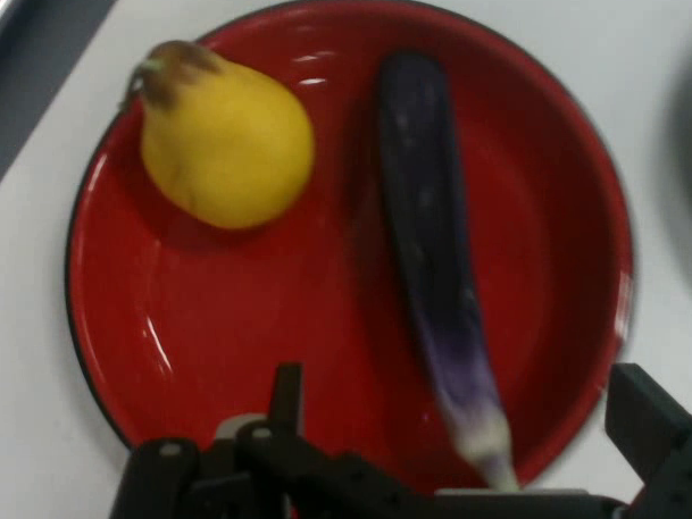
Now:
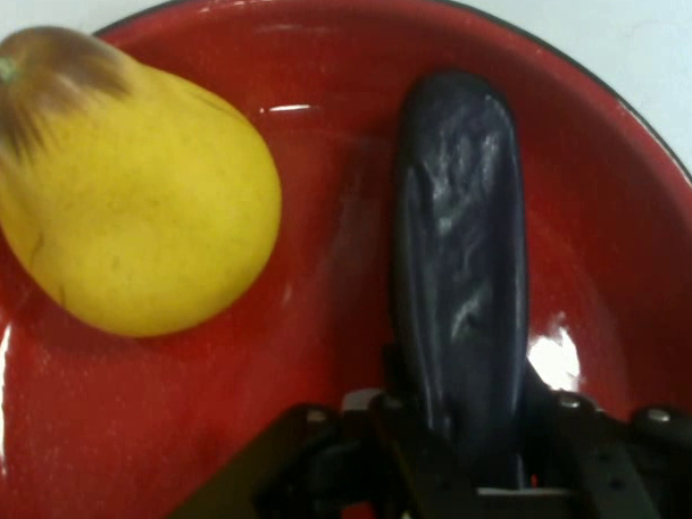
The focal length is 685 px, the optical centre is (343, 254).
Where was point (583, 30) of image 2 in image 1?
[517, 1]
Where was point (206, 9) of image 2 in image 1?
[261, 14]
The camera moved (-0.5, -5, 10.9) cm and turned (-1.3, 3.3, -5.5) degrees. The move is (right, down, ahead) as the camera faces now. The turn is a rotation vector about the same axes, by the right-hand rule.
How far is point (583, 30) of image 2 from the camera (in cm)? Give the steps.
Same point in image 1: (517, 1)
Lens distortion: small
Without the rotation = (517, 1) rotated by (1.3, -3.3, 5.5) degrees = (501, 3)
Parallax in x = 501 − 583 = -82 px
Pixels from centre = 501 − 343 = 158 px
Depth = (focal length × move right − pixels from centre × move ahead) ÷ parallax = (685 × (-0.5) − 158 × 10.9) ÷ (-82) = (-342.5 − 1722.2) ÷ (-82) = -2064.7 ÷ (-82) = 25.2 cm
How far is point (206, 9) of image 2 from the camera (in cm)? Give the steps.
Same point in image 1: (261, 14)
Lens distortion: small
Without the rotation = (261, 14) rotated by (1.3, -3.3, 5.5) degrees = (244, -14)
Parallax in x = 244 − 206 = 38 px
Pixels from centre = 244 − 343 = -99 px
Depth = (focal length × move right − pixels from centre × move ahead) ÷ parallax = (685 × (-0.5) − (-99) × 10.9) ÷ 38 = (-342.5 − (-1079.1)) ÷ 38 = 736.6 ÷ 38 = 19.4 cm
